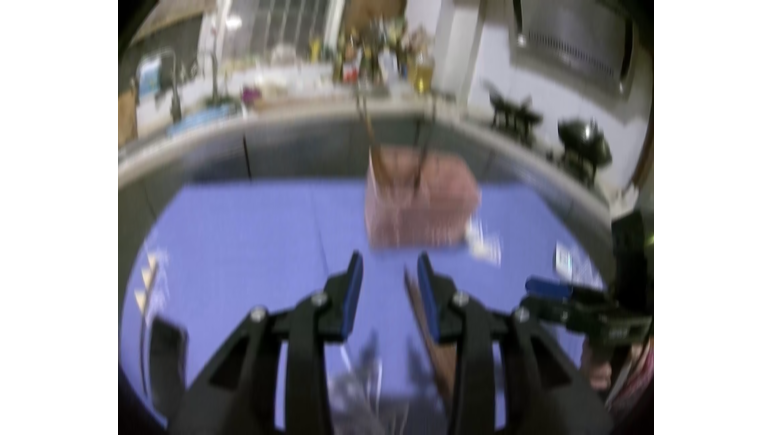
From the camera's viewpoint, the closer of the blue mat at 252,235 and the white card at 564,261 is the blue mat.
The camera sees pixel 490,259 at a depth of 33.9 cm.
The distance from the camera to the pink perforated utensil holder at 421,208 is 26.8 cm.
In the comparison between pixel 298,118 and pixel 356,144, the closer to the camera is pixel 298,118.
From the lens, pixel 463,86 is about 108.0 cm away.
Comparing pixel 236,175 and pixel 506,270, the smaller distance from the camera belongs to pixel 506,270.
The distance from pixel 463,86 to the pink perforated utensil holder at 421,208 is 121.5 cm.
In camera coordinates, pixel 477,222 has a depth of 42.3 cm.
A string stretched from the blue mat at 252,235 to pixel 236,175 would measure 34.2 cm.
